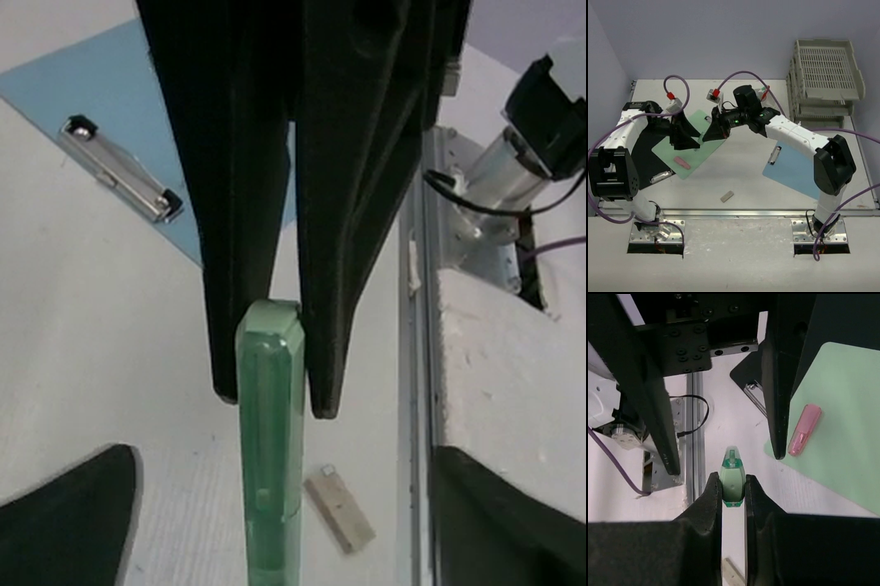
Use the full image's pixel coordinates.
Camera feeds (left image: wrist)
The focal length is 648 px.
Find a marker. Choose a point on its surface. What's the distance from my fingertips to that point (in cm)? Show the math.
Where the fingertips would meet: at (282, 462), depth ~ 14.9 cm
Marker: at (271, 464), depth ~ 14.1 cm
Forward = object depth - fingertip depth = 14.1 - 14.9 = -0.8 cm
Right of the fingertips ~ -0.2 cm
Down from the fingertips ~ -0.1 cm
Straight-line distance = sqrt(forward**2 + right**2 + down**2) = sqrt((-0.8)**2 + (-0.2)**2 + (-0.1)**2) = 0.8 cm
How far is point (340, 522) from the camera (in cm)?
40.0
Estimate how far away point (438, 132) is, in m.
0.67
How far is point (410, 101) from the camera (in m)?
0.14
